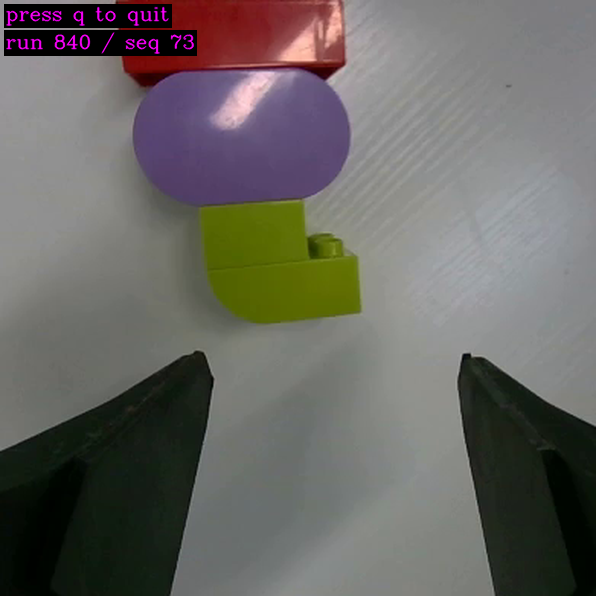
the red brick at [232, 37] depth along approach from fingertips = 3.2 inches
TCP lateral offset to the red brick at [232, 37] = Left 1.1 inches
